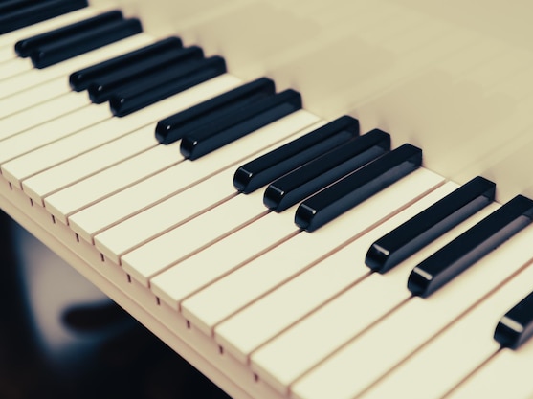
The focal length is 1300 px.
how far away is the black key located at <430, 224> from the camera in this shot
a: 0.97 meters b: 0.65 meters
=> b: 0.65 meters
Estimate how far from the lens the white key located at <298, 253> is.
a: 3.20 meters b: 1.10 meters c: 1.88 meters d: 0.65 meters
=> d: 0.65 meters
